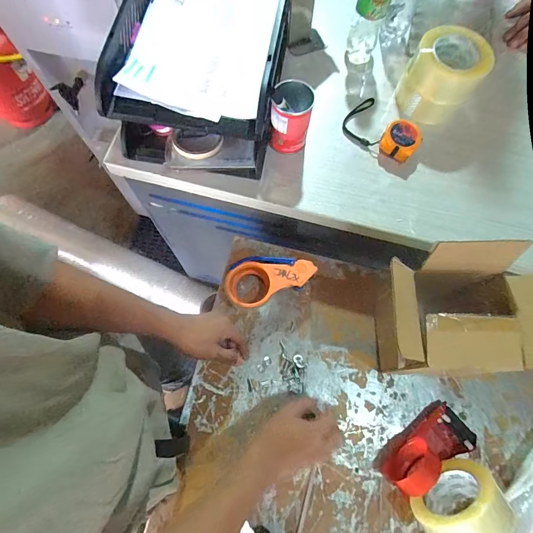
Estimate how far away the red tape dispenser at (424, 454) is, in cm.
53.3
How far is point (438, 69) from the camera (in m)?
0.555
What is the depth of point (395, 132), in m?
0.603
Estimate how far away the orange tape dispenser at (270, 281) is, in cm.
62.1
